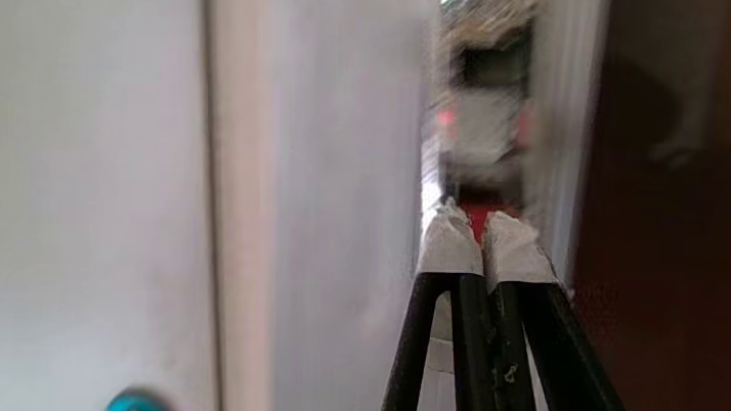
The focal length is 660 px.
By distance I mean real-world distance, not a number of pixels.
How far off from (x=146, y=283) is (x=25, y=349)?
10.5 centimetres

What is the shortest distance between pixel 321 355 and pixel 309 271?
5.0 centimetres

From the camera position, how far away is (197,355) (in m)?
0.427

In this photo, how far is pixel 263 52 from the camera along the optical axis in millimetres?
354

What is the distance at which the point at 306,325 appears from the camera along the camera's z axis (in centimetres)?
37.6

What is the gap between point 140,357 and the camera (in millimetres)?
436

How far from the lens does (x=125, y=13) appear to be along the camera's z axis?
15.37 inches

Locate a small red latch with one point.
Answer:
(482, 211)

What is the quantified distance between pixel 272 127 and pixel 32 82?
158 mm

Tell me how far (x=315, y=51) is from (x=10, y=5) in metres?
0.189

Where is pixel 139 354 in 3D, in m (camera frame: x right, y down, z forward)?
(-0.146, 0.097, 0.435)

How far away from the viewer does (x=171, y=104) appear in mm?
396

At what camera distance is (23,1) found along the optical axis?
0.402 metres

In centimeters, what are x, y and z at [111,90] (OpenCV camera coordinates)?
(-14.6, -6.6, 40.3)

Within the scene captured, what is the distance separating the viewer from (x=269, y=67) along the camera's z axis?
35.5cm
